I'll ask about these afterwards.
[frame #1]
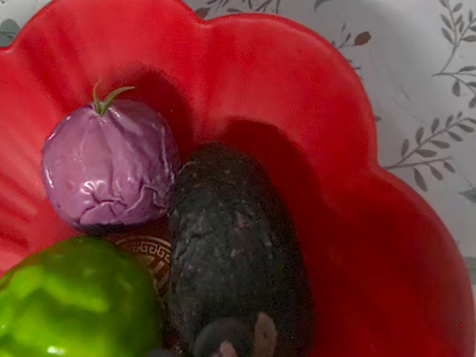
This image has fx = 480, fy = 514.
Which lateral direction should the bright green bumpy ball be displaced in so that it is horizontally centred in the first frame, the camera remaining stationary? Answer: right
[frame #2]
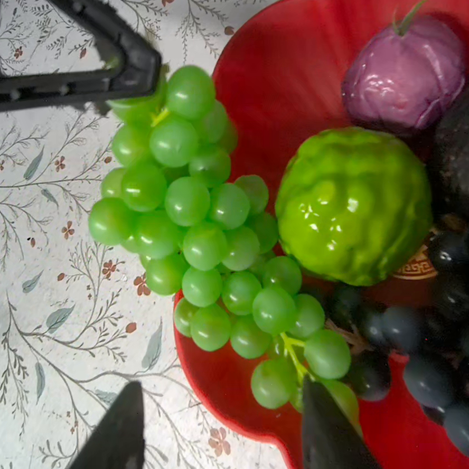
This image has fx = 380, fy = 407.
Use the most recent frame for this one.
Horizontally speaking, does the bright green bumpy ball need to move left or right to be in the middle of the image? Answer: left
